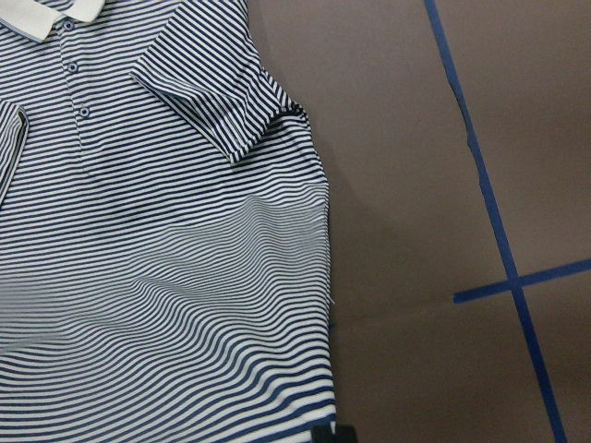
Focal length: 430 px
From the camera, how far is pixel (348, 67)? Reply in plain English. The distance between the lens and pixel (348, 67) is 436 mm.
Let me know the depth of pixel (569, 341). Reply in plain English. In this image, the depth of pixel (569, 341) is roughly 397 mm.
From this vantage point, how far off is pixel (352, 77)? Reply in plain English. In camera coordinates, pixel (352, 77) has a depth of 435 mm.
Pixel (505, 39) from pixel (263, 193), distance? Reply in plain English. The distance from pixel (505, 39) to pixel (263, 193) is 282 mm.
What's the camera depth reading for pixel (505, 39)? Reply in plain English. As far as I can tell, pixel (505, 39) is 417 mm from the camera.
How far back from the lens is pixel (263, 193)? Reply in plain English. The distance between the lens and pixel (263, 193) is 438 mm.
